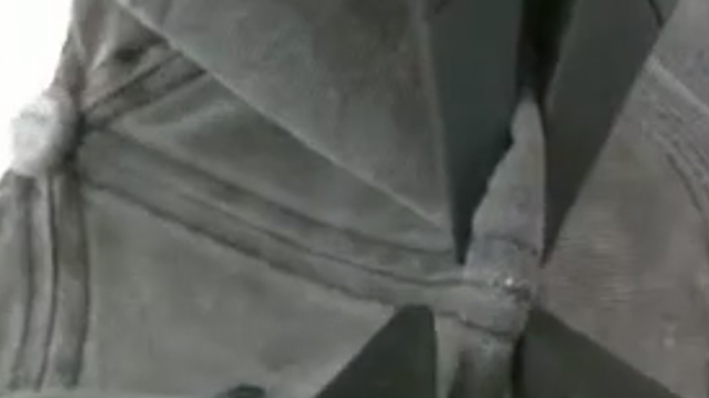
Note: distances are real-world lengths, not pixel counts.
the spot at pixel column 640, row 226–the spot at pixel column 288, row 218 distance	5.5 cm
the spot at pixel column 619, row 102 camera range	10.0 cm
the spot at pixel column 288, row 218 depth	13.4 cm
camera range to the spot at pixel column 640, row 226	12.8 cm
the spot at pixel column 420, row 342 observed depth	9.3 cm
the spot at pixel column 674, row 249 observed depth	12.9 cm
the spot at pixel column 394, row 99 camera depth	11.8 cm
